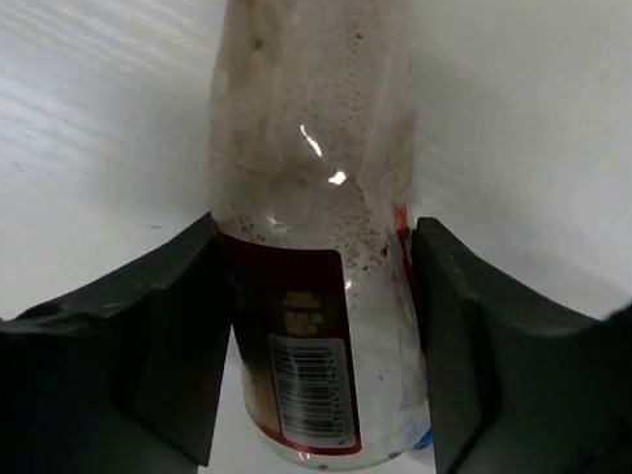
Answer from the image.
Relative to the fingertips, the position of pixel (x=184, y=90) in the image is higher.
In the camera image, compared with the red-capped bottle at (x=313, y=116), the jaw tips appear lower.
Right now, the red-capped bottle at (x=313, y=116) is 0.052m from the gripper tips.
